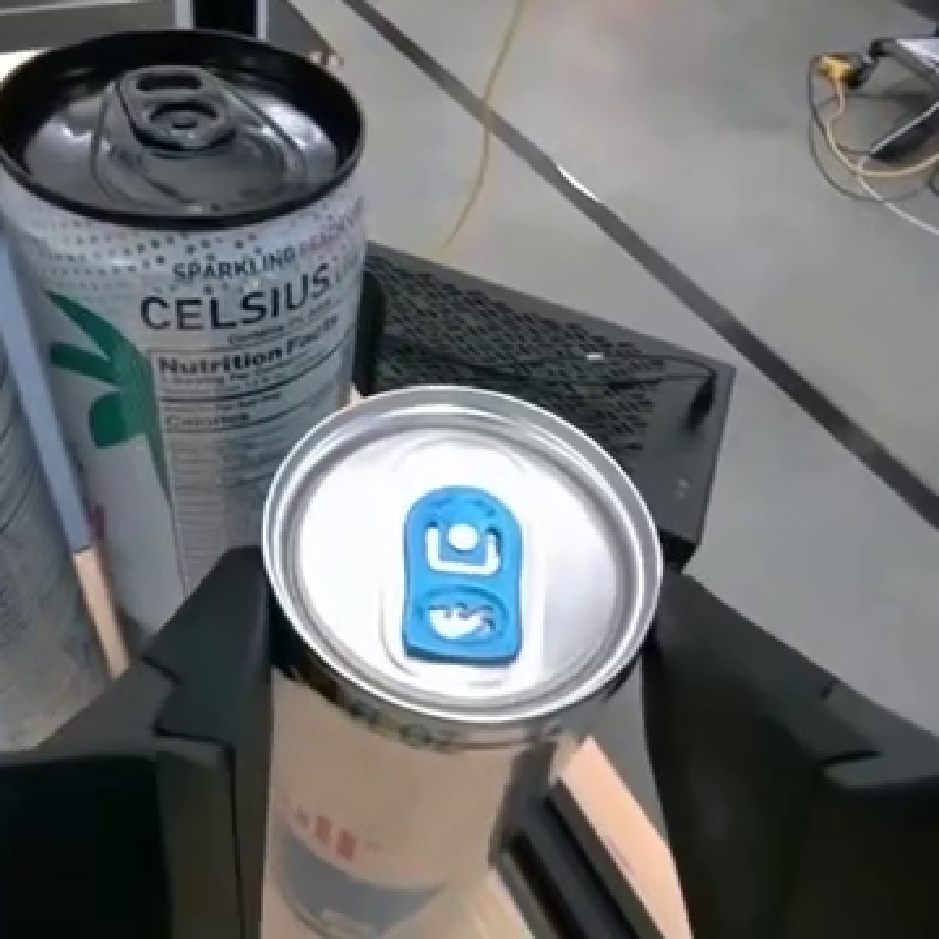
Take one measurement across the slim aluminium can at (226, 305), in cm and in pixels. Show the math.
True size ≈ 5.0 cm
Edges: (46, 359), (361, 265)
Size in the image = √((361 − 46)² + (359 − 265)²) = 329 px
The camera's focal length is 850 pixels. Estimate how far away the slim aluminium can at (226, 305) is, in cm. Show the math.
Depth = focal length × true size ÷ size in the image = 850 × 5.0 ÷ 329 = 12.9 cm
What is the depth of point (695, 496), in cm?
70.2
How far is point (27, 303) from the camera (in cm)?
12.6
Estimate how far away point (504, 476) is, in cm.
11.5
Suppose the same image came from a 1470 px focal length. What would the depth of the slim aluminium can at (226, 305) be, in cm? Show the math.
Depth = focal length × true size ÷ size in the image = 1470 × 5.0 ÷ 329 = 22.3 cm
